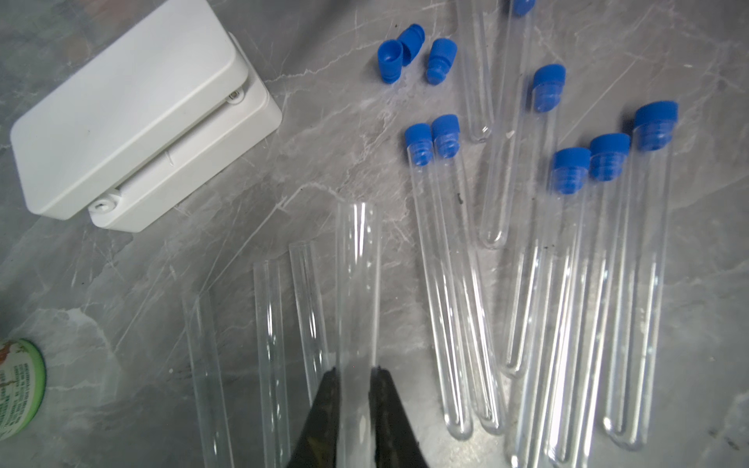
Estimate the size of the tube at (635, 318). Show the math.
Physical size ≈ 16.2 cm
Opposite edges: (624, 447), (656, 102)
Apparent size = √((656 - 624)² + (447 - 102)²) = 346 px
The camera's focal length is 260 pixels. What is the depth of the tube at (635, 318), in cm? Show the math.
Depth = focal length × physical size / apparent size = 260 × 16.2 / 346 = 12.2 cm
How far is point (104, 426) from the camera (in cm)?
17.4
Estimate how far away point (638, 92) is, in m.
0.148
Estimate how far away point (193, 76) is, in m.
0.137
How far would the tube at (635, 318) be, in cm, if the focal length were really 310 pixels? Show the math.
Depth = focal length × physical size / apparent size = 310 × 16.2 / 346 = 14.5 cm
